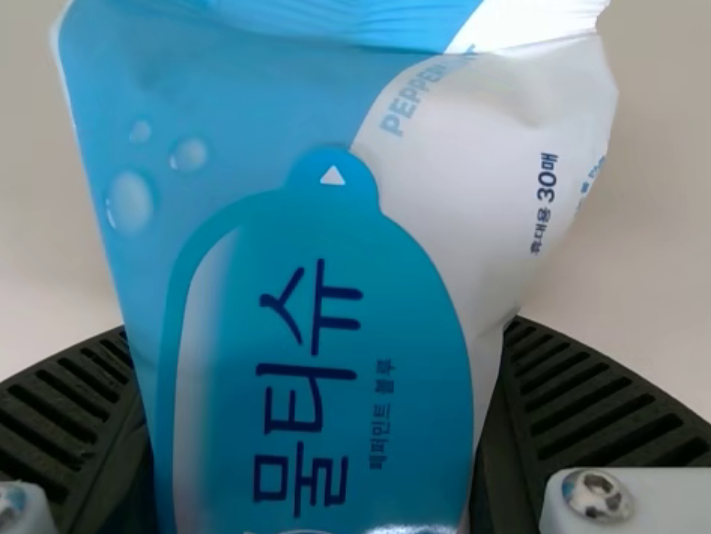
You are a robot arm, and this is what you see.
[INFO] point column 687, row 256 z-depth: 14.0 cm
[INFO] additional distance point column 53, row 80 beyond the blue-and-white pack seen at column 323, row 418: 6.4 cm
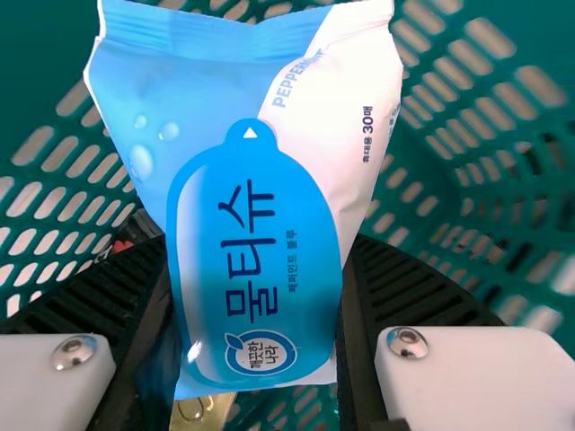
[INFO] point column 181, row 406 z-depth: 26.6 cm
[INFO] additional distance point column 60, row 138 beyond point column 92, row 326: 10.5 cm
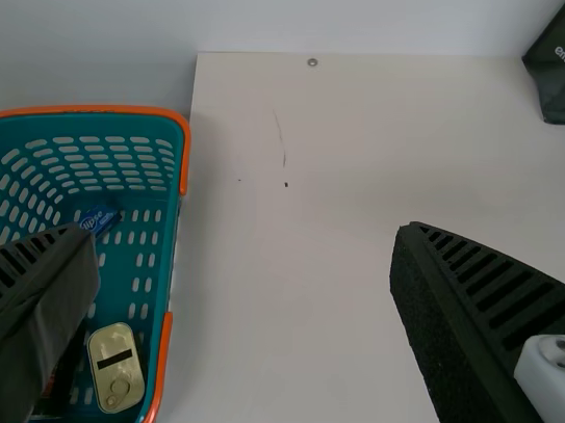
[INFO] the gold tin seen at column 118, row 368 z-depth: 48.9 cm
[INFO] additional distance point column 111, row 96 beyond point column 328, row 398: 25.9 cm
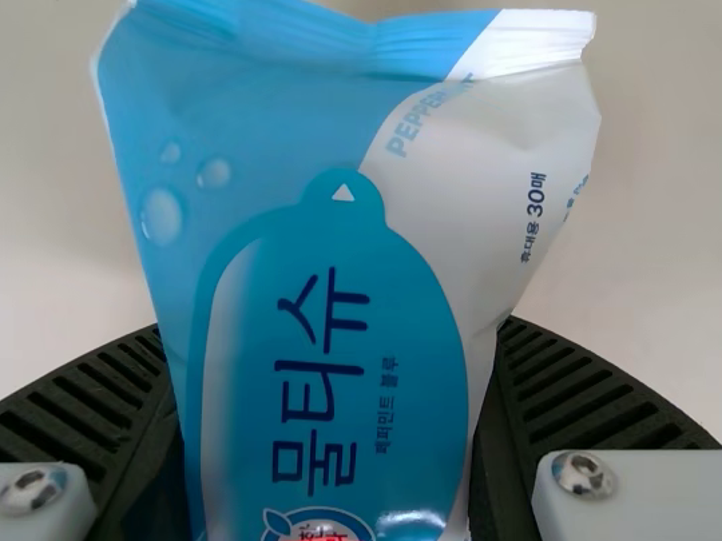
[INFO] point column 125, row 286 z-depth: 15.7 cm
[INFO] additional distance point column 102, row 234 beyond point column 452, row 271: 7.0 cm
